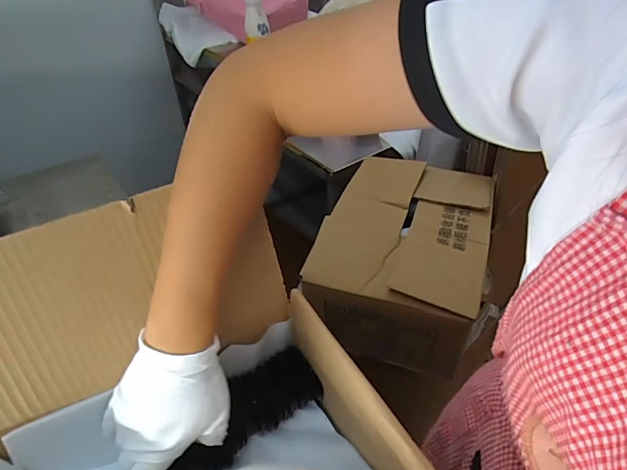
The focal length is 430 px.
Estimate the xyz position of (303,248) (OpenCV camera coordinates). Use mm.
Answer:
(-48, 66, 2051)

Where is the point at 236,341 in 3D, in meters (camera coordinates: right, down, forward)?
(-0.075, 0.103, 0.412)

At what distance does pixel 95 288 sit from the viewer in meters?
0.34

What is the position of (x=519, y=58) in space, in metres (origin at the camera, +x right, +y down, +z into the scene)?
(0.096, -0.082, 0.199)

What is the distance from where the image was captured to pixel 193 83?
53.24 inches

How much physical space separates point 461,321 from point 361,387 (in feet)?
1.13

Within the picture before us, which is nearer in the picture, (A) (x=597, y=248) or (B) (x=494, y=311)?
(A) (x=597, y=248)

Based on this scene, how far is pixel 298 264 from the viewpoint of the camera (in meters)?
2.02

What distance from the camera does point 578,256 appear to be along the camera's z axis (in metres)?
0.20

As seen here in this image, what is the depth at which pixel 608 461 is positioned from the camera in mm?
184

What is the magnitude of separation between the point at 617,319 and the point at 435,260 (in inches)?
21.46

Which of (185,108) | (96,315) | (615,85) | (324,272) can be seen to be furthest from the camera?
(185,108)

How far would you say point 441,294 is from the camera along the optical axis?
663 millimetres

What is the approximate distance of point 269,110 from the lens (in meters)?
0.31

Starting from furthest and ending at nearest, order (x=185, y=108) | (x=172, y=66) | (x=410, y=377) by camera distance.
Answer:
(x=185, y=108) > (x=172, y=66) > (x=410, y=377)

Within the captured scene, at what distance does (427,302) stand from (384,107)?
0.44 meters

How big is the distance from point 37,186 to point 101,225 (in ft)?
2.41

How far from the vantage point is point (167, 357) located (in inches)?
12.36

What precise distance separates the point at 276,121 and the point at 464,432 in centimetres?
36.5

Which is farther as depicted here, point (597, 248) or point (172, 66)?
point (172, 66)

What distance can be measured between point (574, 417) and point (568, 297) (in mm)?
56

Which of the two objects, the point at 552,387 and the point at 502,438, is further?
the point at 502,438

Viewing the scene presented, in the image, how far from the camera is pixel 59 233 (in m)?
0.32
